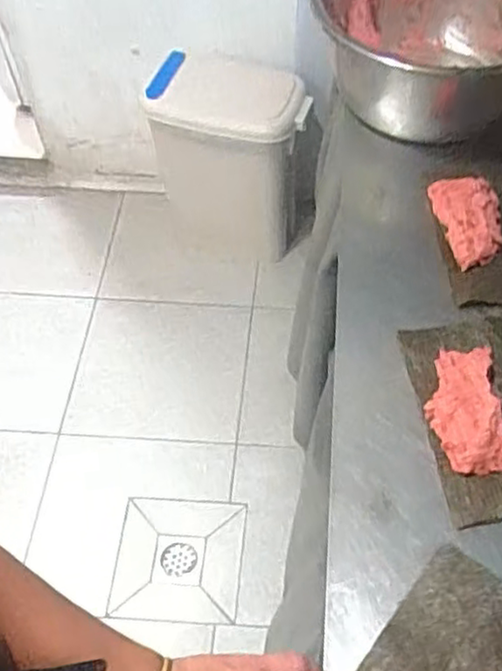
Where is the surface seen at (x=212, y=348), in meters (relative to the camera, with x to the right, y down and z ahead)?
(-0.094, 0.034, 1.688)

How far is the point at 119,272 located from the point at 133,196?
224mm

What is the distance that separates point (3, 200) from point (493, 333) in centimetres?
162.9

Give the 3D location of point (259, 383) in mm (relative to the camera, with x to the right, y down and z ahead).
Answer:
(20, 112, 1587)

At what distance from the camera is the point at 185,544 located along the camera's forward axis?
135.7 centimetres

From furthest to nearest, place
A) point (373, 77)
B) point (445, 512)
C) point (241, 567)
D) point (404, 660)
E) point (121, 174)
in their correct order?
point (121, 174) > point (241, 567) > point (373, 77) > point (445, 512) > point (404, 660)

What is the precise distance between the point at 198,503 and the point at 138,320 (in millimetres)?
530

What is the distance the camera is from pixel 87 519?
4.572 ft

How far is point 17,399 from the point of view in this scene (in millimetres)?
1698

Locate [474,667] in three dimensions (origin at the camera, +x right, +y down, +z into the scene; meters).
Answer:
(0.160, 0.239, 0.457)

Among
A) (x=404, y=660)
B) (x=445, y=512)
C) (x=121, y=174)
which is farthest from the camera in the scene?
(x=121, y=174)

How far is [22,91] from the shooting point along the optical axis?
1.950m

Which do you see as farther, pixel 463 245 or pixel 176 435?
pixel 176 435

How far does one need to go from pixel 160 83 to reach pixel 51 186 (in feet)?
1.564

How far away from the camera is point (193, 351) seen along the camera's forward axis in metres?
1.687

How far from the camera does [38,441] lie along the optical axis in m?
1.498

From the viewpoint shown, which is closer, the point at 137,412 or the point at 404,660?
the point at 404,660

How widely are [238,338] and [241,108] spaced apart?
518 mm

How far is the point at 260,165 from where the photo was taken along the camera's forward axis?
1724 millimetres

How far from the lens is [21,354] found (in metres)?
1.695

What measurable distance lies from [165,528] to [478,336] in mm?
934

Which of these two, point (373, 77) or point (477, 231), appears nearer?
point (477, 231)

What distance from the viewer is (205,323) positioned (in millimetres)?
1732
